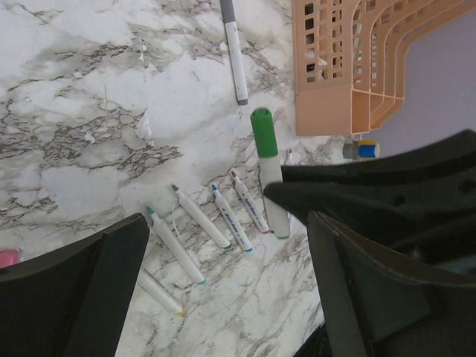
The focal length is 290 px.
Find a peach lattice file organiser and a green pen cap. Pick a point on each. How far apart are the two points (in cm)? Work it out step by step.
Peach lattice file organiser: pixel (440, 13), depth ≈ 52.1 cm
Green pen cap: pixel (262, 117), depth ≈ 16.4 cm
Difference across the image ≈ 44.1 cm
Depth difference = 52.1 − 16.4 = 35.7 cm
Distance = √(difference across the image² + depth difference²) = √(44.1² + 35.7²) = 56.7 cm
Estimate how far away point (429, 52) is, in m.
0.61
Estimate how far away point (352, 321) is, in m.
0.09
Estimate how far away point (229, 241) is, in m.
0.36
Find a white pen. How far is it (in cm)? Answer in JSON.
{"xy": [225, 210], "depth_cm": 33.9}
